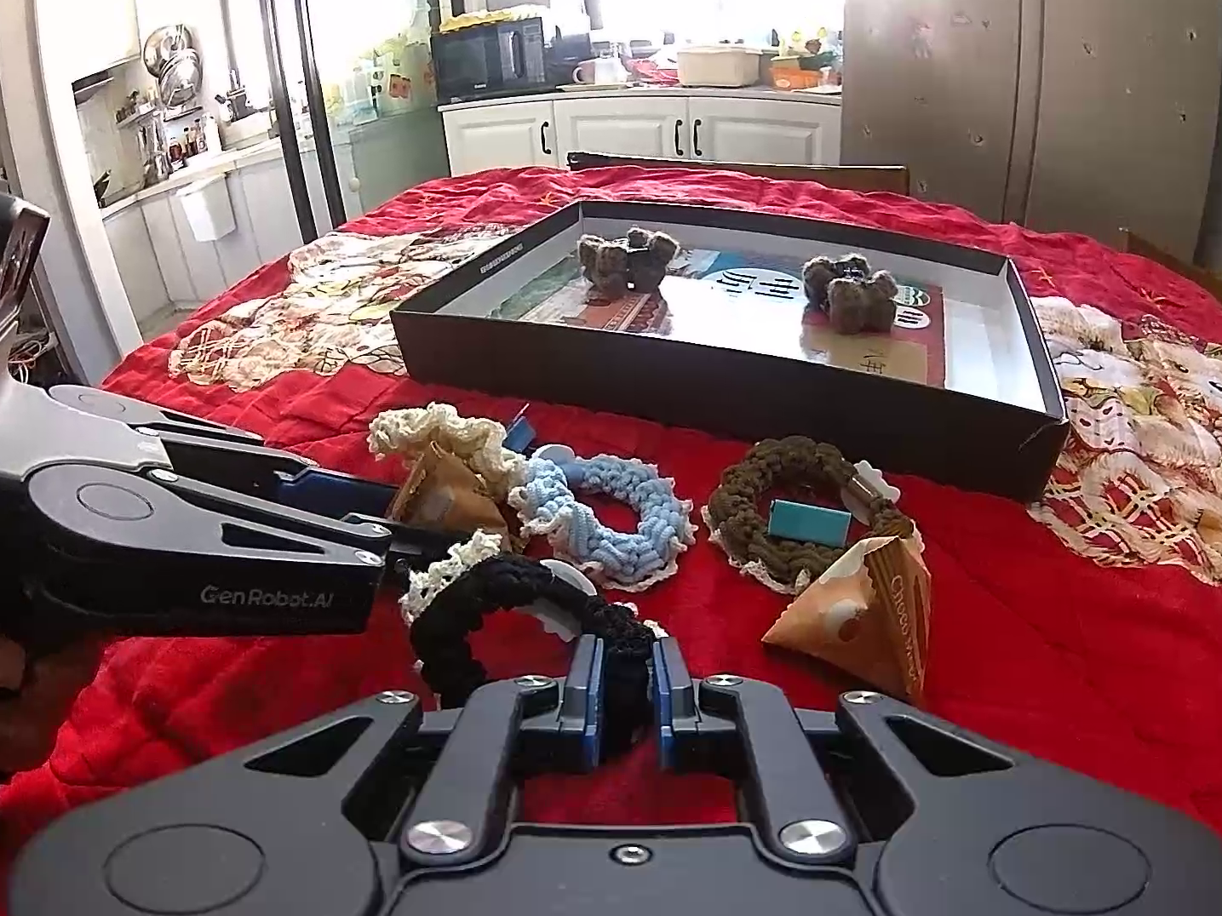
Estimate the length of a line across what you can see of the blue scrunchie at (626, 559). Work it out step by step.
Real span ≈ 5.8 cm
Opposite edges: (528, 462), (676, 554)
Span in the image = √((676 - 528)² + (554 - 462)²) = 174 px
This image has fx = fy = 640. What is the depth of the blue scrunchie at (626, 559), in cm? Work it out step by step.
Depth = focal length × real span / span in the image = 640 × 5.8 / 174 = 21.3 cm
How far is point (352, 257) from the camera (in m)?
0.518
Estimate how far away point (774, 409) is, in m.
0.249
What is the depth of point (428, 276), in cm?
45.5
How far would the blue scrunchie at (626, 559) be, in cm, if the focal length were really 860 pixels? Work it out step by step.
Depth = focal length × real span / span in the image = 860 × 5.8 / 174 = 28.7 cm
